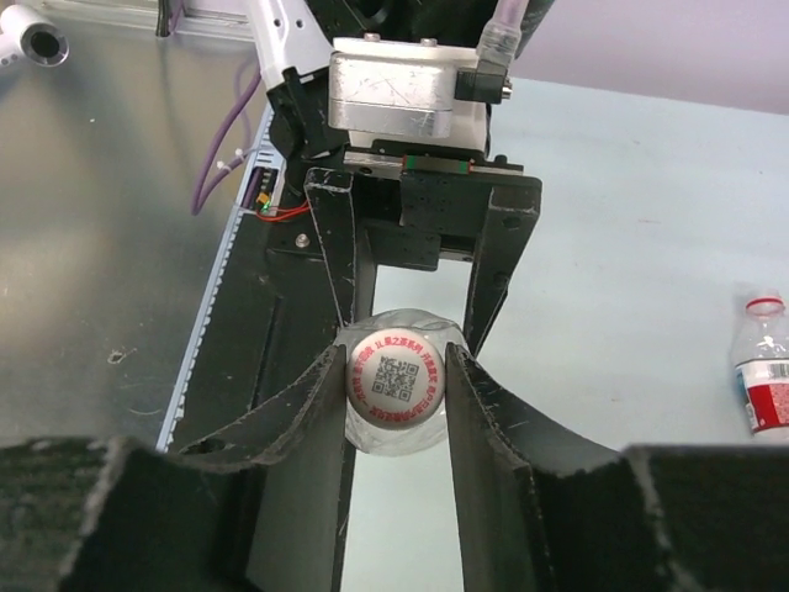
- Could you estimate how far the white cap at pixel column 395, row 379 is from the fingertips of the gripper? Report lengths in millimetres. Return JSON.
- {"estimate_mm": 15}
